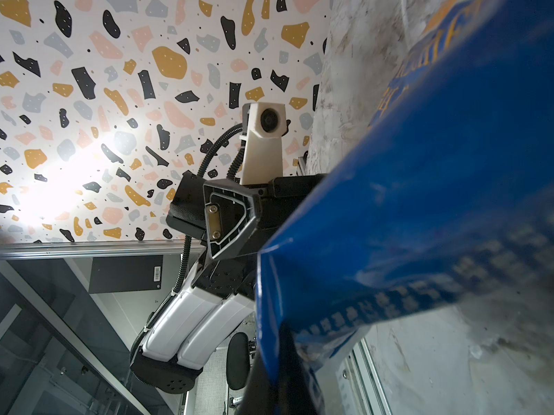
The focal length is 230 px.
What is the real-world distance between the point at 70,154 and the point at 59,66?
0.188 metres

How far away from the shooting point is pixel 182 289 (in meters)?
0.331

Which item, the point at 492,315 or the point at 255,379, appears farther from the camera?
the point at 492,315

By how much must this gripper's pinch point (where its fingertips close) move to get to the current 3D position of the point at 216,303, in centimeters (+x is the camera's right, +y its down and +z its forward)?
(-8.4, 7.7, 23.5)

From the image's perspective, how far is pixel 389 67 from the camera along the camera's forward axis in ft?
0.755

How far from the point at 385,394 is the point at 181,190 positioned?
30.1cm

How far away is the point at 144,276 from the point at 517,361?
38.54 inches

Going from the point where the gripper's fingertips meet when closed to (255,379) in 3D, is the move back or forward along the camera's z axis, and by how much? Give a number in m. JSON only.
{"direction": "back", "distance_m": 0.028}

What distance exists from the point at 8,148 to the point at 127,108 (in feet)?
1.021

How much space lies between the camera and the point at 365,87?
0.912 ft

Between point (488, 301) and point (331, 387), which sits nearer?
point (488, 301)

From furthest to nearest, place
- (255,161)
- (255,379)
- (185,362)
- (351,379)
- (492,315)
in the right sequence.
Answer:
(185,362) → (351,379) → (255,161) → (492,315) → (255,379)

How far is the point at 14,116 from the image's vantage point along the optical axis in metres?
0.506

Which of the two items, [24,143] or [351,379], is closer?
[351,379]

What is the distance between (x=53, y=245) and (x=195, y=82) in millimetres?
657

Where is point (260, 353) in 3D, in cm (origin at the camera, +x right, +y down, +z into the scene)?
(-0.5, 4.4, 7.6)

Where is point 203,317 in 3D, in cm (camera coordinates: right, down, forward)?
(-10.5, 14.7, 33.2)

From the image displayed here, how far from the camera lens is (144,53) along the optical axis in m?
0.459

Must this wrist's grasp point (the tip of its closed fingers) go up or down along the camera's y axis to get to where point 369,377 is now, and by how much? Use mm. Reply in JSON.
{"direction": "down", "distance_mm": 136}

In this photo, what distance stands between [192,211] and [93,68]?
0.426 metres

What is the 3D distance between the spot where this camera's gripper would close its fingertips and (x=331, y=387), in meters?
0.378

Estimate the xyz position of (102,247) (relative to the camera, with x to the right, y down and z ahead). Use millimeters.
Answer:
(-542, 116, 720)

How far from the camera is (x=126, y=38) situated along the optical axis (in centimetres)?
44.3

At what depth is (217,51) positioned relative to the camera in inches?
18.34

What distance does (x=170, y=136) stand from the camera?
56.0cm

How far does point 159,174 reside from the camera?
61.5 cm

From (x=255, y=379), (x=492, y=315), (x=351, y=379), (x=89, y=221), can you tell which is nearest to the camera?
(x=255, y=379)
